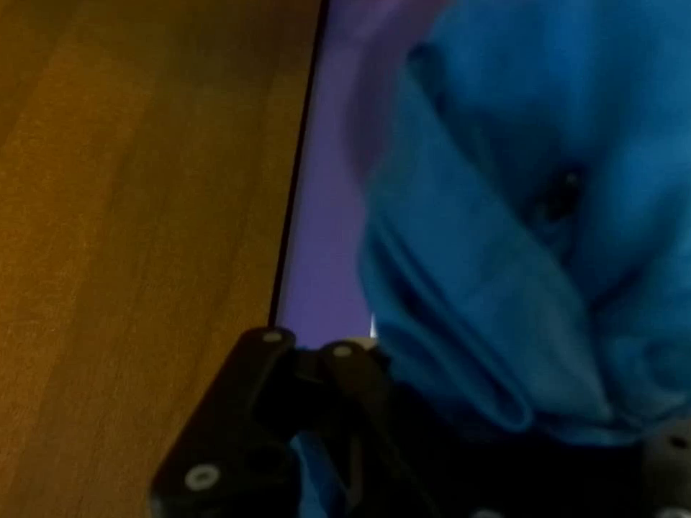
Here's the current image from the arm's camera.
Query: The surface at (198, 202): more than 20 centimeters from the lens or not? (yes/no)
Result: Yes
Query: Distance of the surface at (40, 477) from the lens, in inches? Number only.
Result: 14.4
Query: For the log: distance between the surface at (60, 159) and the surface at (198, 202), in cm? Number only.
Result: 12.7
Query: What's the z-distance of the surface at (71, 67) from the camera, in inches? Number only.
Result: 19.8
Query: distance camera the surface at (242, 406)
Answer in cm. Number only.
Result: 10.6
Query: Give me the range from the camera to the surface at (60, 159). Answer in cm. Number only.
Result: 46.0
